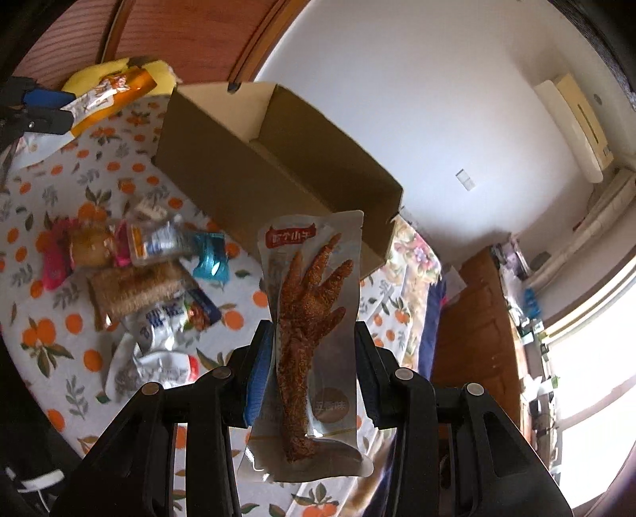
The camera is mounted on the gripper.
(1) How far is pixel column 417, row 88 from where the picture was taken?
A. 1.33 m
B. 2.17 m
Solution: A.
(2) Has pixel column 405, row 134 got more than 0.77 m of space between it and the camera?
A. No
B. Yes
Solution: B.
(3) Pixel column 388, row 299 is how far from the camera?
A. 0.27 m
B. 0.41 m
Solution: B.
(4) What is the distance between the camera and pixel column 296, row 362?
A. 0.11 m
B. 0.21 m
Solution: A.
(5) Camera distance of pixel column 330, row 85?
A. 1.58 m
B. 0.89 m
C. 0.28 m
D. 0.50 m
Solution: A.
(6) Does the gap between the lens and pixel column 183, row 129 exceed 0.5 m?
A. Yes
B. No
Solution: B.
